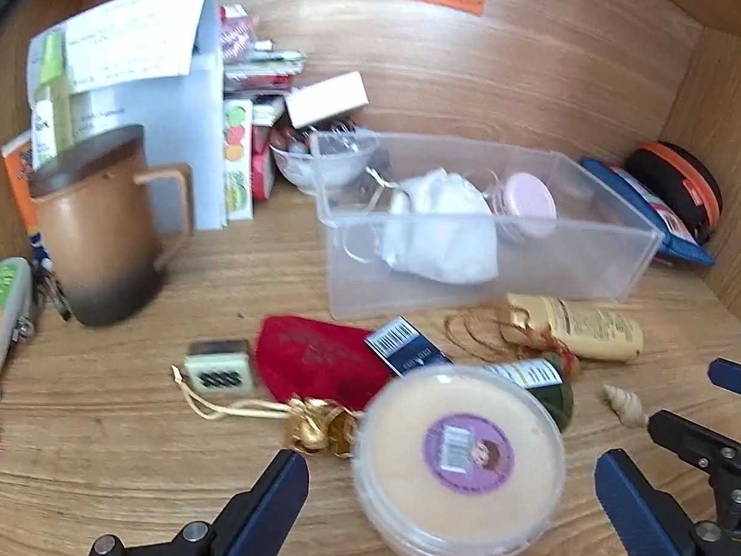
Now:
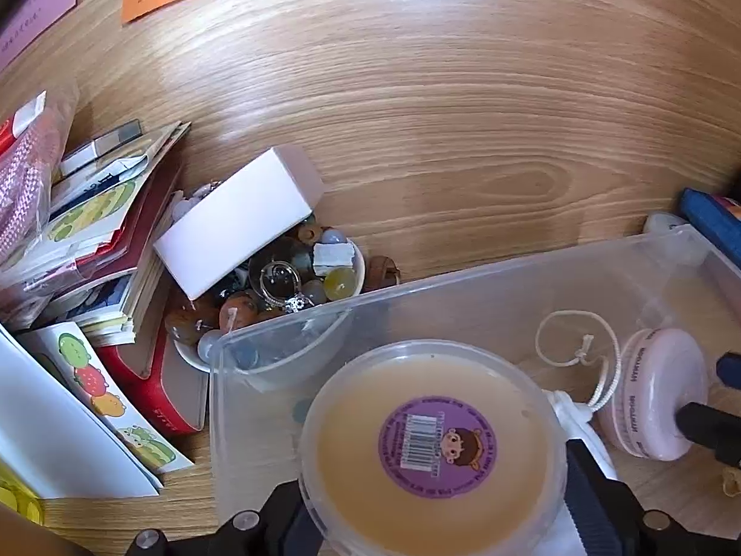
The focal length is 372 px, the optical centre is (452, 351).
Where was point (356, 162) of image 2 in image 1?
[383, 100]
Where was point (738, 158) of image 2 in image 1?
[630, 143]
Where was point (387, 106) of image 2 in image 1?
[405, 75]
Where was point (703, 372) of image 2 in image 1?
[551, 203]
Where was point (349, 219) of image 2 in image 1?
[370, 130]
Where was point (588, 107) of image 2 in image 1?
[515, 95]
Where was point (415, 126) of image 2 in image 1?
[417, 89]
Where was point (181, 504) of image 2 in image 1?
[237, 232]
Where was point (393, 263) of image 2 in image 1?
[388, 161]
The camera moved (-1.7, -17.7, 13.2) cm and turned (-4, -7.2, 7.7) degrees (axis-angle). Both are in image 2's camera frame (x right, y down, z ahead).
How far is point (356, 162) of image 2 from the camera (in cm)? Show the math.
Match in image 1: (383, 100)
Lens distortion: too large to triangulate
Estimated depth: about 19.0 cm
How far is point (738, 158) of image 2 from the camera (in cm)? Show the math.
Match in image 1: (630, 143)
Lens distortion: too large to triangulate
Estimated depth: about 25.2 cm
